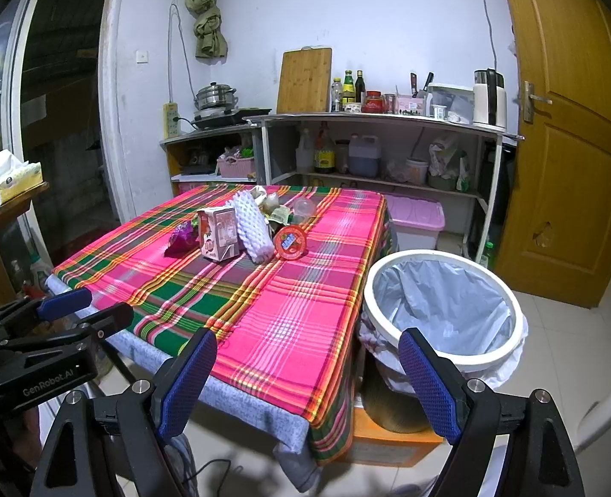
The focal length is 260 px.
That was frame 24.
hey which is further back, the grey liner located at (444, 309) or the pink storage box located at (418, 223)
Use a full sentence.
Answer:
Comparing the grey liner located at (444, 309) with the pink storage box located at (418, 223), the object at greater depth is the pink storage box.
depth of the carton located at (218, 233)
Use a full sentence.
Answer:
Looking through the camera, the carton located at (218, 233) is about 13.5 inches away.
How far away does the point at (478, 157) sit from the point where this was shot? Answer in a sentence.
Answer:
The distance from the camera to the point at (478, 157) comes out to 42.5 inches.
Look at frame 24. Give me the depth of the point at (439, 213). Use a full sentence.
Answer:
Along the camera's viewing axis, the point at (439, 213) is 40.1 inches out.
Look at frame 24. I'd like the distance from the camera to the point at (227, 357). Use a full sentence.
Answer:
The estimated depth of the point at (227, 357) from the camera is 8.3 inches.
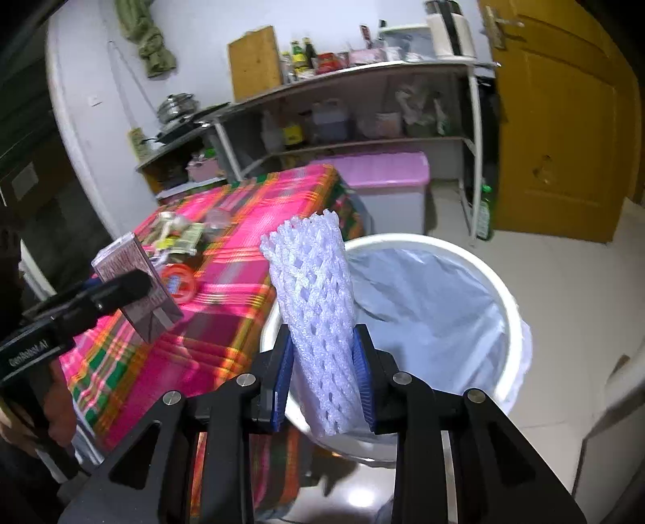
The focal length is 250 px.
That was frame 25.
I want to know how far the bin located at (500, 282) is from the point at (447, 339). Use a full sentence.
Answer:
The distance from the bin located at (500, 282) to the point at (447, 339) is 4.0 inches.
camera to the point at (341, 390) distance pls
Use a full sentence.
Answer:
The point at (341, 390) appears at a camera distance of 4.1 inches.
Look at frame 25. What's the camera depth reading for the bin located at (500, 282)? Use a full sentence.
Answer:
From the lens, the bin located at (500, 282) is about 7.9 inches away.
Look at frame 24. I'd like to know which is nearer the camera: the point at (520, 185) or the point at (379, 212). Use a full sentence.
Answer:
Weighing the point at (520, 185) against the point at (379, 212) for camera distance, the nearer is the point at (379, 212).
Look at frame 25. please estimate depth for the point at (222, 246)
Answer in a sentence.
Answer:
The distance from the camera to the point at (222, 246) comes out to 13.0 inches.
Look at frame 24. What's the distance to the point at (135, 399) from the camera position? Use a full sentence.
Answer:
As far as I can tell, the point at (135, 399) is 2.3 inches from the camera.
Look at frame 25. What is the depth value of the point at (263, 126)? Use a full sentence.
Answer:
From where the picture was taken, the point at (263, 126) is about 42.8 inches away.
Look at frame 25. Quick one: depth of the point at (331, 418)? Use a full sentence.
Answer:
The image puts the point at (331, 418) at a depth of 3.8 inches.
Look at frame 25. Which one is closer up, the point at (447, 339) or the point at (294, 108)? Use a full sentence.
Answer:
Between the point at (294, 108) and the point at (447, 339), the nearer to the camera turns out to be the point at (447, 339).
